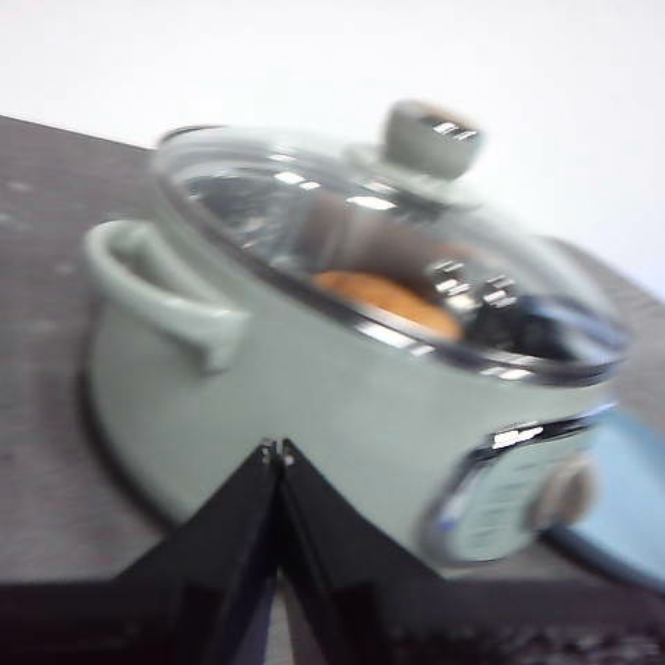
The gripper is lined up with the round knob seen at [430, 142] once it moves 6.6 cm to the right and 5.4 cm up.
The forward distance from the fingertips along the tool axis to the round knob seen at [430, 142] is 16.7 cm.
